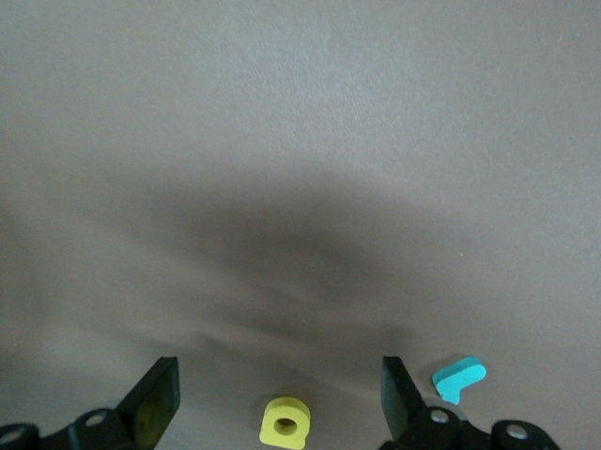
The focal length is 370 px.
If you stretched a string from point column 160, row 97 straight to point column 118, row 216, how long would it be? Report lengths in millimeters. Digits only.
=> 58
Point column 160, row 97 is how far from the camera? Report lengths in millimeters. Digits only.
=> 159
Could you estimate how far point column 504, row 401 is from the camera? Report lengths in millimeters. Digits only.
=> 186
